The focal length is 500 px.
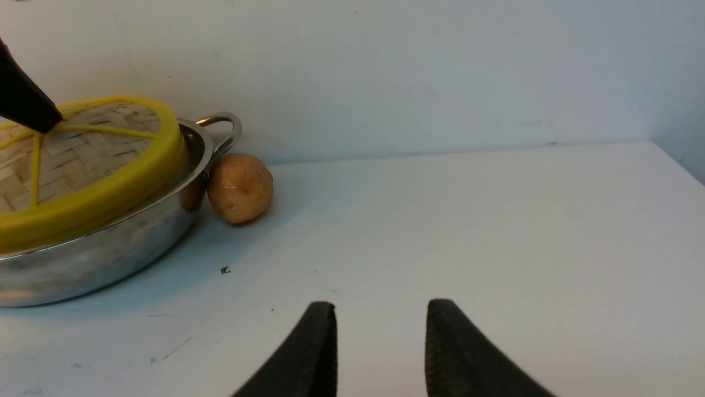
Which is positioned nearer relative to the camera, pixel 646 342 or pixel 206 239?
pixel 646 342

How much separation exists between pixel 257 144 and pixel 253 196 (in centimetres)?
16.1

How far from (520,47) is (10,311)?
0.536m

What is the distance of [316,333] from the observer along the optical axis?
97 mm

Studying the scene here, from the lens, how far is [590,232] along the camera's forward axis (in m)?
0.428

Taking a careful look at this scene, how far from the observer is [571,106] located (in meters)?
0.560

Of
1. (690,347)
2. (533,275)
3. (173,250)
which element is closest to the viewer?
(690,347)

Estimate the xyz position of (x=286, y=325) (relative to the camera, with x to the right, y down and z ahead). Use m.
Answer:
(-0.056, 0.086, 0.367)

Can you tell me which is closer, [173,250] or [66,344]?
[66,344]

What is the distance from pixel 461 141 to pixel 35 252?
439mm

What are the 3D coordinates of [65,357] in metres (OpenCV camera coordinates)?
(-0.214, 0.107, 0.361)

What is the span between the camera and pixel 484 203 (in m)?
0.487

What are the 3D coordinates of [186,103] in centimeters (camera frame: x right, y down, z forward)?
(-21.1, -12.4, 59.8)

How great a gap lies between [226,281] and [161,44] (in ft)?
0.980

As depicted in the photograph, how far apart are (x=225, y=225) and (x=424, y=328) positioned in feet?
0.814

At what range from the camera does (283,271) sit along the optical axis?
1.394ft

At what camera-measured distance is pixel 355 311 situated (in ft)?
1.218

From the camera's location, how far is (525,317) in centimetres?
34.8

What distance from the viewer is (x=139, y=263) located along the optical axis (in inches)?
17.00

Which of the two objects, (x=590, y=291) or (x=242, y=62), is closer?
(x=590, y=291)

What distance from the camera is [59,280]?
1.271 feet

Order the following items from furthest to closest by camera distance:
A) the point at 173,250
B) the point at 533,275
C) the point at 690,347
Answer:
1. the point at 173,250
2. the point at 533,275
3. the point at 690,347

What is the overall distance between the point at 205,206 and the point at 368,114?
212mm
